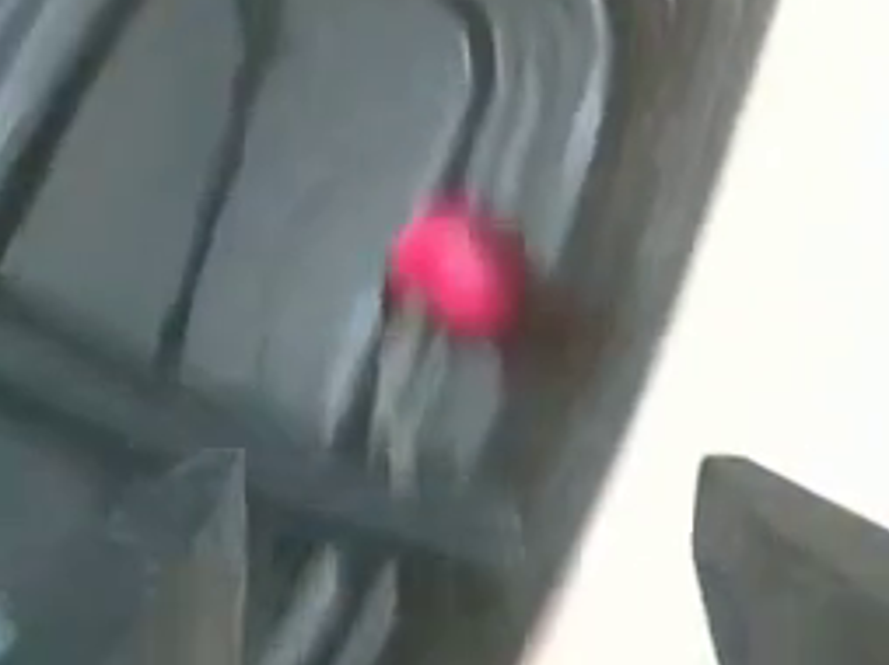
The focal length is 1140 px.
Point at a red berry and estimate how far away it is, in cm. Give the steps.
Location: (453, 257)
Endpoints: (400, 232), (518, 307)
Apparent span = sqrt((518 - 400)**2 + (307 - 232)**2) = 140 px
Actual span ~ 2.6 cm
Depth = focal length * actual span / apparent span = 1140 * 2.6 / 140 = 21.2 cm
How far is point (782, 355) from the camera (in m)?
0.214
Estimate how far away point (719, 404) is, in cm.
21.3
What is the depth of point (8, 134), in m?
0.210
